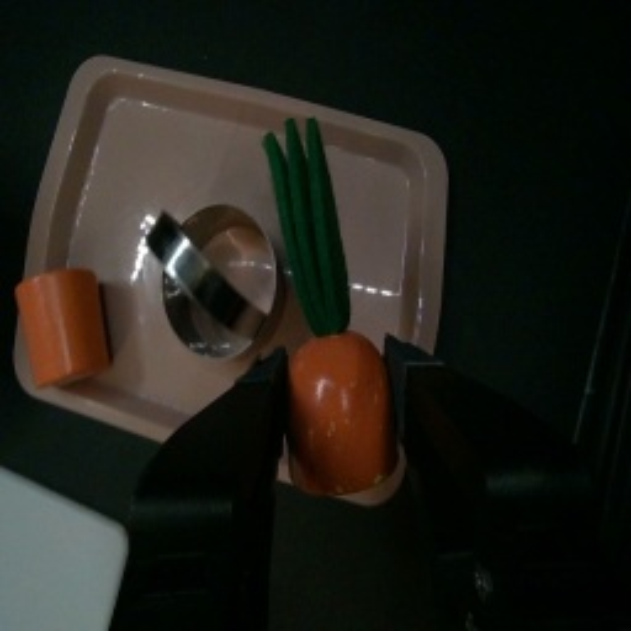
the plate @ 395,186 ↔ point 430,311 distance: 5.5 cm.
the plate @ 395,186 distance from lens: 21.1 cm.
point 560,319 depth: 20.0 cm.
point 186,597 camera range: 6.6 cm.
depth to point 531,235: 20.4 cm.
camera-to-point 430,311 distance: 19.8 cm.
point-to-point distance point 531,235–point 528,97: 5.9 cm.
